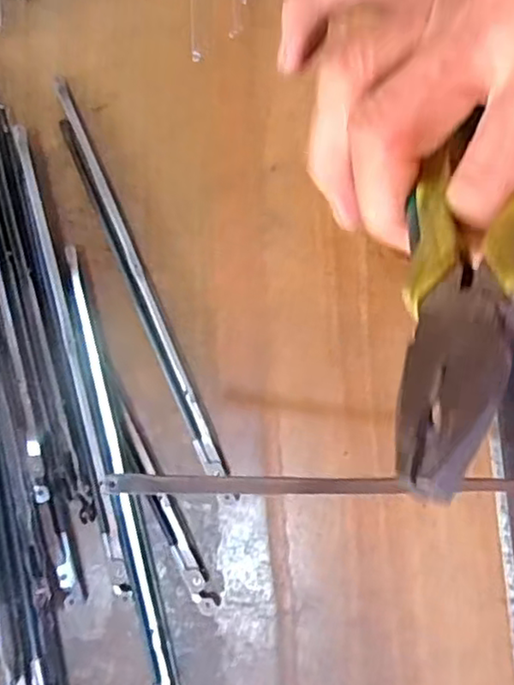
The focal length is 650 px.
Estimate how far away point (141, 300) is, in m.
0.259
